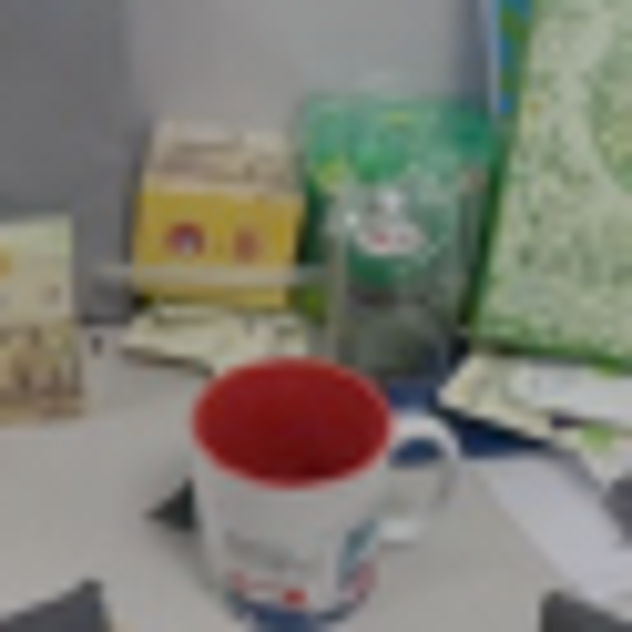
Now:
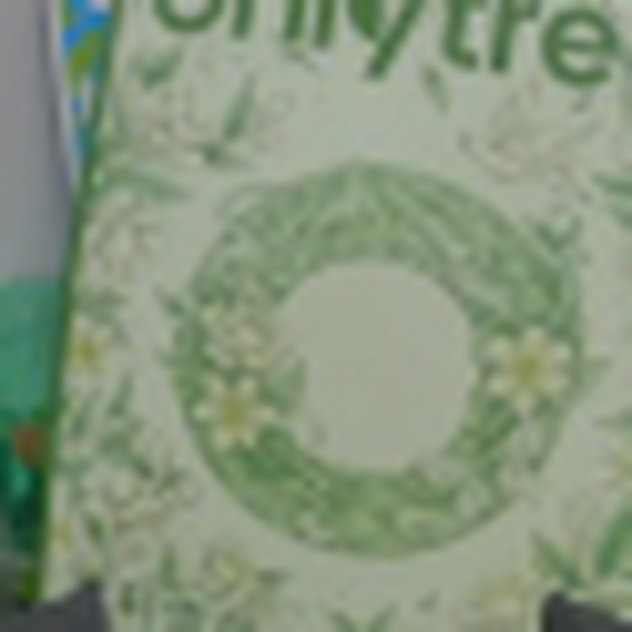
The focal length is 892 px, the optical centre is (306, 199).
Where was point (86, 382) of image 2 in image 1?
[532, 126]
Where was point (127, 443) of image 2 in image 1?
[559, 160]
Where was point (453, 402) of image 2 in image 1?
out of view
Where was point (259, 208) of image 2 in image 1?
out of view
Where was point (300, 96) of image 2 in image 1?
out of view
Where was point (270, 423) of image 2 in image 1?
out of view
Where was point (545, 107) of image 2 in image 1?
out of view
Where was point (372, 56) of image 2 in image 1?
out of view
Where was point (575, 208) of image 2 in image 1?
out of view
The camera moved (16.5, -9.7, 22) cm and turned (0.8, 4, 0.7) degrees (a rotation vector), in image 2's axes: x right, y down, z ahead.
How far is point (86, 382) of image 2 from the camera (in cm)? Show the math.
Match in image 1: (532, 126)
Lens distortion: too large to triangulate
Estimated depth ≈ 28.4 cm
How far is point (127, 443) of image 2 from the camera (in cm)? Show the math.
Match in image 1: (559, 160)
Lens distortion: too large to triangulate
Estimated depth ≈ 28.1 cm
